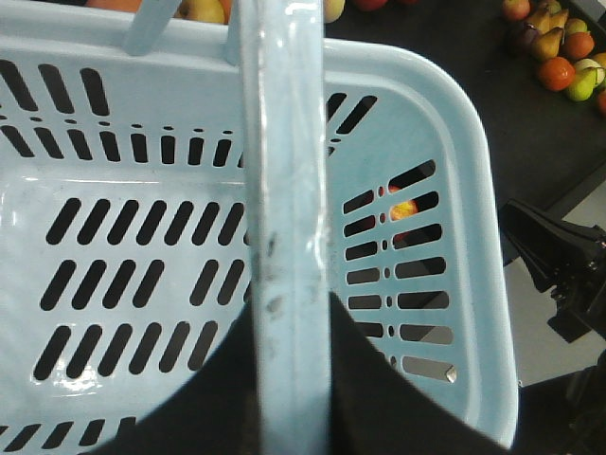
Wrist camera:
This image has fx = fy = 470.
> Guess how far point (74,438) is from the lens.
It's roughly 26.2 centimeters from the lens.
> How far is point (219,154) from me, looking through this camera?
30.0 centimeters from the camera.
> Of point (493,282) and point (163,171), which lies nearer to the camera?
Point (493,282) is nearer.
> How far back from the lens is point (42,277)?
It's about 29.6 centimeters away.
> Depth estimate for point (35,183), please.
Its depth is about 30.7 centimeters.
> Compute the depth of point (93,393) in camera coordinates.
I'd say 28.5 centimeters.
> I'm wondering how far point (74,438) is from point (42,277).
About 9.8 centimeters apart.
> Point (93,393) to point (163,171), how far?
My estimate is 14.6 centimeters.
